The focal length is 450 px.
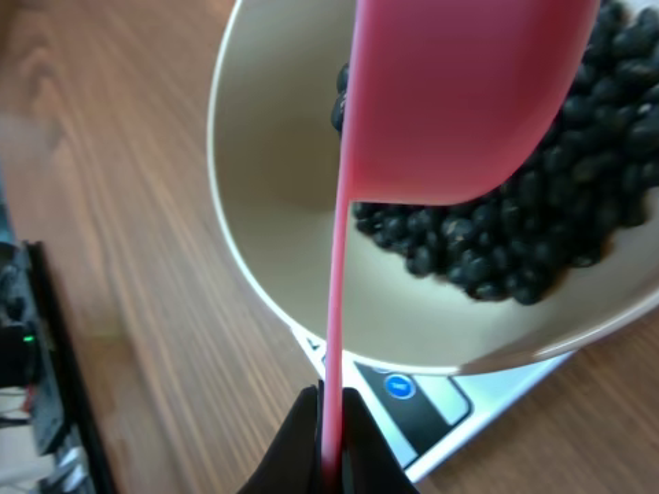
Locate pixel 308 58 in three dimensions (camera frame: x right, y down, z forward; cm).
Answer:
(-0.9, -7.9, 18.6)

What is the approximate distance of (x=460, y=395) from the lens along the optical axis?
18.3 cm

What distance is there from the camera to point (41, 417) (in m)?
0.420

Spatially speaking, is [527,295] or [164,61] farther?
[164,61]

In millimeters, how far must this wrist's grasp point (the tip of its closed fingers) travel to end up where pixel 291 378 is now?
182

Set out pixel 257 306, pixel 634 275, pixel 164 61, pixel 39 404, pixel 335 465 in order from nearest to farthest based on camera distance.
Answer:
pixel 335 465
pixel 634 275
pixel 257 306
pixel 164 61
pixel 39 404

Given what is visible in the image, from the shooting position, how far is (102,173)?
45.1 cm

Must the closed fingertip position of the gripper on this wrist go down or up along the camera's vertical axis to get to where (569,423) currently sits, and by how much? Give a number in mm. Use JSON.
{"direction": "down", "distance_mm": 36}

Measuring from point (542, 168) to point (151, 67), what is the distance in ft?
1.249

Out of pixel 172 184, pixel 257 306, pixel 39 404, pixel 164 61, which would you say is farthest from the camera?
pixel 39 404

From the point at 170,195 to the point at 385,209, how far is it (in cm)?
24.4

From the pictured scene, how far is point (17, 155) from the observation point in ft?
2.047

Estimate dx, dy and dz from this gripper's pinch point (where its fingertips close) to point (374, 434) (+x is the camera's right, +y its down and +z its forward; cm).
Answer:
(0.7, -0.5, -2.4)

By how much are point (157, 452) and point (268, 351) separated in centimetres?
15.2

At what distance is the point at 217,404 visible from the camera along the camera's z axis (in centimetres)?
31.0

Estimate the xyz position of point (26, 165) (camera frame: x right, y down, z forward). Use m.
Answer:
(-0.408, -0.110, 0.597)

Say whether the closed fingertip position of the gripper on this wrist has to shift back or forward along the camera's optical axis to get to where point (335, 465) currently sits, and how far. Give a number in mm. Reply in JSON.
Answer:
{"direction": "back", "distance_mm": 27}

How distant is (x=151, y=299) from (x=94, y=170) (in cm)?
18.3

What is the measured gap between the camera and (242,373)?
0.976 ft

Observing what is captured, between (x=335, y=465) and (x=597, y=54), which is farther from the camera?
(x=597, y=54)

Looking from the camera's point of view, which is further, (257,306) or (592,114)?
(257,306)

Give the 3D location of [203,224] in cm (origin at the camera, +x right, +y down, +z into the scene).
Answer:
(-9.5, -1.7, 33.8)

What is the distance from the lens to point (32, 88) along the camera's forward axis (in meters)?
0.608

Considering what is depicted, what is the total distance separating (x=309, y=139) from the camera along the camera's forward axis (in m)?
0.193

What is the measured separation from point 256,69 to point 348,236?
0.076 metres

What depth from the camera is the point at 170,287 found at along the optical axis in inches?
14.11

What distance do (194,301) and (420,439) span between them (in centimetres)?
20.6
